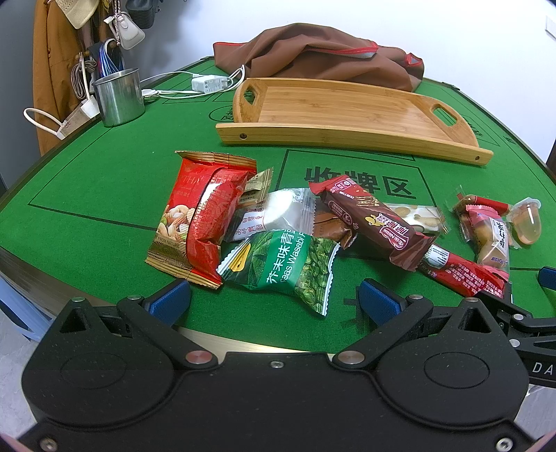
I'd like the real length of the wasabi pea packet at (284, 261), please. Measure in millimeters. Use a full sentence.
The longest side of the wasabi pea packet at (284, 261) is approximately 60 mm.
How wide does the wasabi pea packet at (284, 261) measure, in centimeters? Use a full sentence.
To fit around the wasabi pea packet at (284, 261), the fingers should spread 3.6 cm.
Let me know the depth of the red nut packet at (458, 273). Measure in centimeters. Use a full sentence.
Relative to the camera, the red nut packet at (458, 273) sits at a depth of 14.5 cm.
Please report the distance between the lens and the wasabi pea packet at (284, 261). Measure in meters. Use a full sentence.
Along the camera's viewing axis, the wasabi pea packet at (284, 261) is 0.146 m out.
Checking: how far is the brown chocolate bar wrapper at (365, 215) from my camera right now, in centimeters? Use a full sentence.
From where the picture was taken, the brown chocolate bar wrapper at (365, 215) is about 15.6 cm away.
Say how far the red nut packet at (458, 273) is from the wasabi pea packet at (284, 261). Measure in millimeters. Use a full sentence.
The actual distance between the red nut packet at (458, 273) and the wasabi pea packet at (284, 261) is close to 123 mm.
